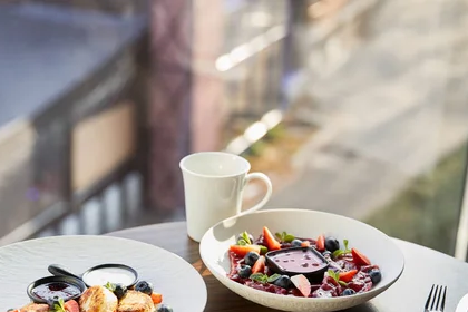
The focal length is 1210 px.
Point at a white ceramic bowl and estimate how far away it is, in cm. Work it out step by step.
Position in the image: (305, 230)
Opposite edges: (201, 247), (403, 261)
Size in pixels = √((403 − 201)² + (261 − 247)²) = 202 px
Real size ≈ 23.7 cm
Distance = focal length × real size ÷ size in pixels = 1210 × 23.7 ÷ 202 = 142.0 cm
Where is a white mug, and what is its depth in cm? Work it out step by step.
Position in the image: (216, 188)
Opposite edges: (187, 234), (244, 158)
Size in pixels = √((244 − 187)² + (234 − 158)²) = 95 px
Real size ≈ 11.4 cm
Distance = focal length × real size ÷ size in pixels = 1210 × 11.4 ÷ 95 = 145.2 cm
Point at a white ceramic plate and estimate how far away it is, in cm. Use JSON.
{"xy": [75, 255], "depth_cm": 138.5}
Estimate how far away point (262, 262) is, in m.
1.35
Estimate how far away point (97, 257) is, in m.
1.38
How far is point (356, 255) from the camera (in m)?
1.37
